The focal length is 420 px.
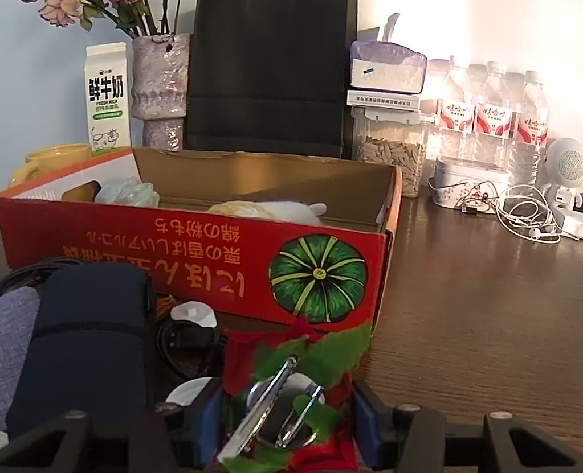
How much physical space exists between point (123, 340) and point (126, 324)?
0.011 metres

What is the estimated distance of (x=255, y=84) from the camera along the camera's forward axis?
0.618 metres

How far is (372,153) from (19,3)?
0.962m

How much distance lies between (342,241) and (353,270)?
0.73 inches

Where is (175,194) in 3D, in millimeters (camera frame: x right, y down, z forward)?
(-140, -52, 504)

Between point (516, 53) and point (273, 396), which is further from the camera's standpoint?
point (516, 53)

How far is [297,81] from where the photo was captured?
595 mm

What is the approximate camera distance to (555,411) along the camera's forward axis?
0.191 m

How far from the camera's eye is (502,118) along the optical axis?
1.910 feet

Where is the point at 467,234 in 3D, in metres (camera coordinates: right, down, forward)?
(0.201, -0.006, 0.461)

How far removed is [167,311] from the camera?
0.262 metres

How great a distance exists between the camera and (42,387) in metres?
0.155

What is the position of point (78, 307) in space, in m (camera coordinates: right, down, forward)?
(-0.112, 0.035, 0.202)

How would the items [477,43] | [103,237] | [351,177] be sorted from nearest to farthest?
[103,237] → [351,177] → [477,43]

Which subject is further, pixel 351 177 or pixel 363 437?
pixel 351 177

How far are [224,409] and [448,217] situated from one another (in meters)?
0.467

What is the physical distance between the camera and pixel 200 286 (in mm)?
273

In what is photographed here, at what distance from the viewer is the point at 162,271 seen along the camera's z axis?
0.276 metres

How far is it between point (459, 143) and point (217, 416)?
613 millimetres

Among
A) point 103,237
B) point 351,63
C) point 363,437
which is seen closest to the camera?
point 363,437

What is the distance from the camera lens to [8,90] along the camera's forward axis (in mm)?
889

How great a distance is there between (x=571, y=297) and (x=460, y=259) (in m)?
0.117
